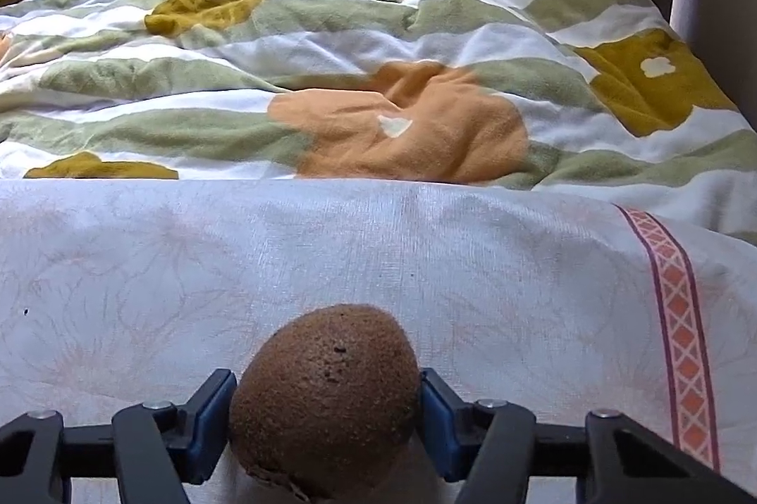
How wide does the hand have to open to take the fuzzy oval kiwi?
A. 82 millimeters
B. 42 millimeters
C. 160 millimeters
B. 42 millimeters
